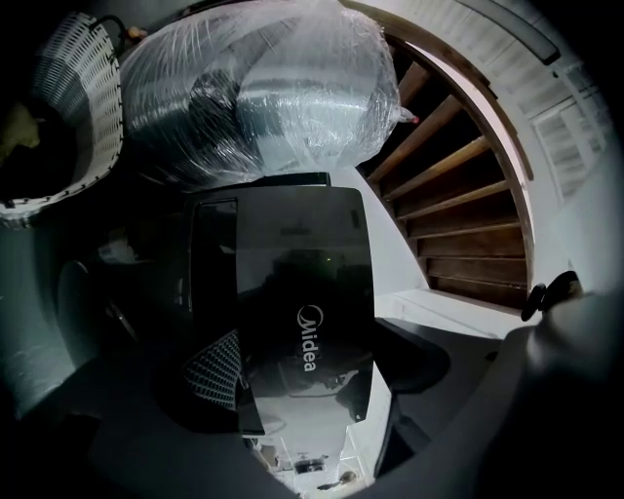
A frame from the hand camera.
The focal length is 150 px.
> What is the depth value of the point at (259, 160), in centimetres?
43.8 cm
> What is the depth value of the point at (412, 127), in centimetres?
72.7 cm
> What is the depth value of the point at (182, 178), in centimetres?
47.0 cm
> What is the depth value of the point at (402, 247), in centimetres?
156.5 cm
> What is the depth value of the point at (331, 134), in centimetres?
33.3 cm
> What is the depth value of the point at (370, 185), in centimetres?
152.2 cm
